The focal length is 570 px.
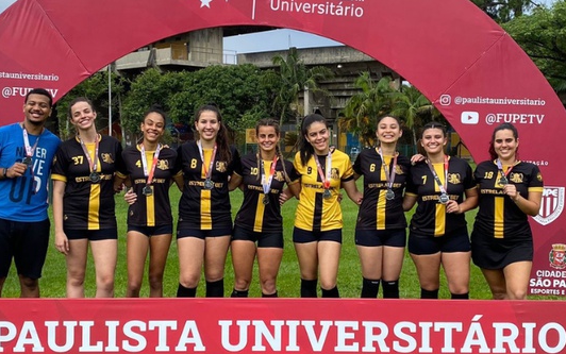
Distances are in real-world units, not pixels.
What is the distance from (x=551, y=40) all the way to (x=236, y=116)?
52.7ft

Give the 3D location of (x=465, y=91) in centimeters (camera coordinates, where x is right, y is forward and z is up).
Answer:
(178, 567, 84)

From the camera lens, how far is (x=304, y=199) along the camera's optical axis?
4613 mm

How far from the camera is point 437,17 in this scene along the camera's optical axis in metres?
5.65

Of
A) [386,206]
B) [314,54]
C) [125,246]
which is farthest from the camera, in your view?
[314,54]

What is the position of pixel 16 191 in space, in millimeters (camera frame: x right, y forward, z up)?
(-1997, 4167, -113)

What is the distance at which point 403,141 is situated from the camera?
114 feet

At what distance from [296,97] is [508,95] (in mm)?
27703

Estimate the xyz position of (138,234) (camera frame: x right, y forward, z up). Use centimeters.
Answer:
(-115, 448, -46)

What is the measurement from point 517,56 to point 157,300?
13.7ft

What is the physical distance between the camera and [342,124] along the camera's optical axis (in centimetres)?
3417

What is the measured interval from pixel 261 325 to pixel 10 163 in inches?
88.6

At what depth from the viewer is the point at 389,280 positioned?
4676 mm

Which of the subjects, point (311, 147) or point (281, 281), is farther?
point (281, 281)

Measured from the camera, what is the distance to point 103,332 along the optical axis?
370cm

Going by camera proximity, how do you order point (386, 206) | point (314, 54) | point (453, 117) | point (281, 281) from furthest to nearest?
point (314, 54)
point (281, 281)
point (453, 117)
point (386, 206)

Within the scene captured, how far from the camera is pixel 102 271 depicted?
4319mm

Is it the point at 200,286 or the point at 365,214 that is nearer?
the point at 365,214

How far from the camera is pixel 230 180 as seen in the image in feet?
15.8

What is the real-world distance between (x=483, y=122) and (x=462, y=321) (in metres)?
2.50

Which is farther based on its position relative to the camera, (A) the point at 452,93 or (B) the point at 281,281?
(B) the point at 281,281

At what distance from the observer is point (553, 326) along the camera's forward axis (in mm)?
3875

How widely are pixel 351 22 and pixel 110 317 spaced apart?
3.60m
